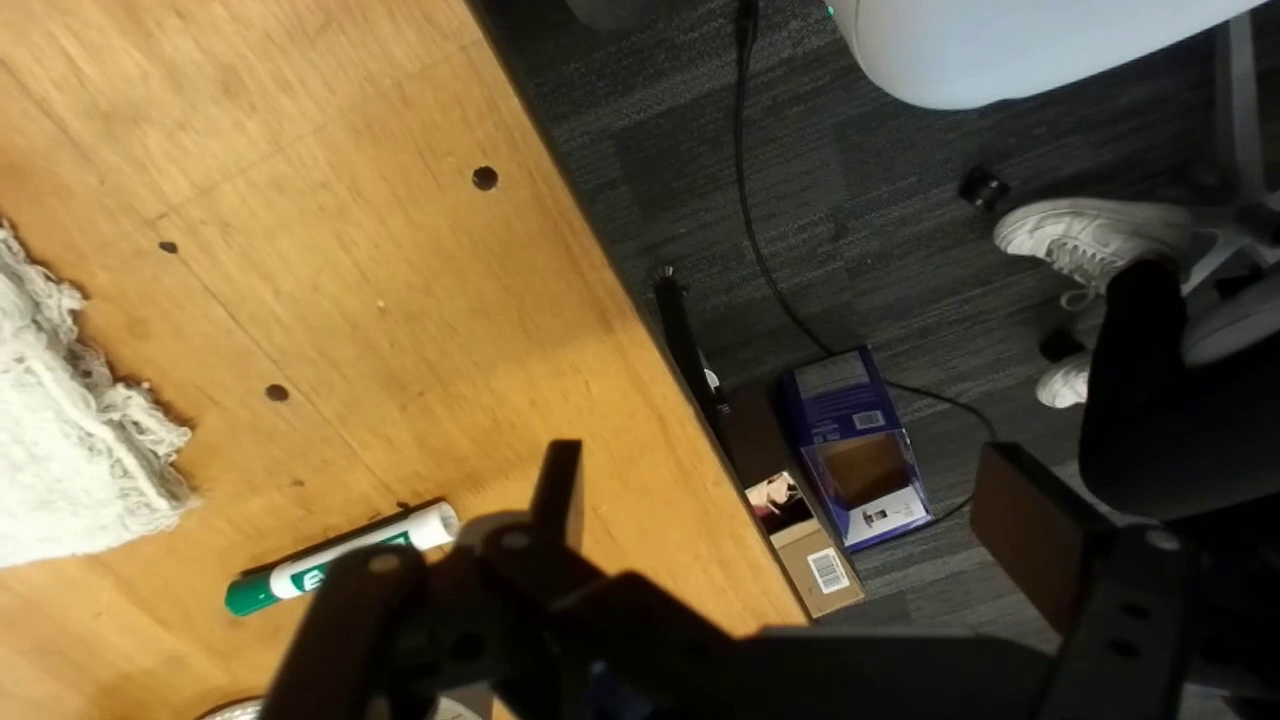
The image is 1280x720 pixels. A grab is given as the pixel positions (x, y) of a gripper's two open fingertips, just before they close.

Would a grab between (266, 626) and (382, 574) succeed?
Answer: No

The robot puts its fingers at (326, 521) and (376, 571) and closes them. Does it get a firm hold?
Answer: No

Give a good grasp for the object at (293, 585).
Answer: [[260, 546], [308, 595]]

